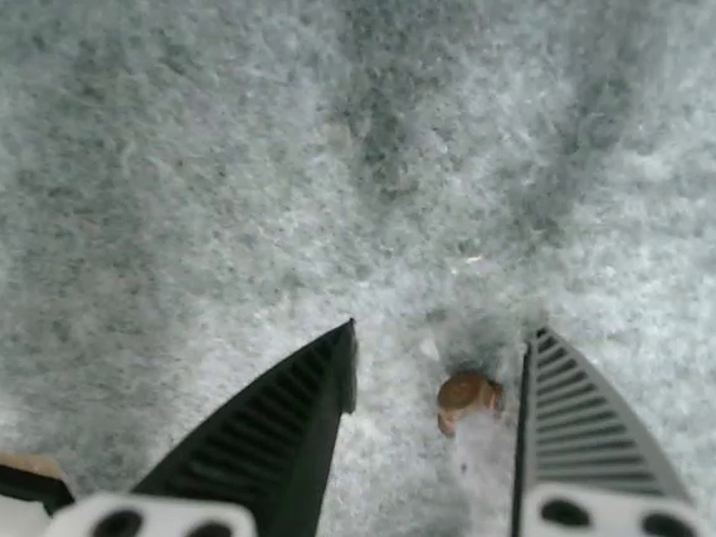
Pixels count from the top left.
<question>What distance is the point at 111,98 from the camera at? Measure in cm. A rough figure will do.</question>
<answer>Roughly 13 centimeters from the viewpoint.</answer>
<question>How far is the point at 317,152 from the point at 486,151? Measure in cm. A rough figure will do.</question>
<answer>Somewhere around 4 centimeters.</answer>
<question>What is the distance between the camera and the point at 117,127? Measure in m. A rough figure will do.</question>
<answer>About 0.13 meters from the camera.</answer>
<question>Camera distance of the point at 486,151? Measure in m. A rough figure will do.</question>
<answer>I'd estimate 0.13 meters.</answer>
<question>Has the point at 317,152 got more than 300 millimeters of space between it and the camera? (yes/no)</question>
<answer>no</answer>
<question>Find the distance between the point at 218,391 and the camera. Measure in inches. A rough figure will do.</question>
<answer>Around 6 inches.</answer>
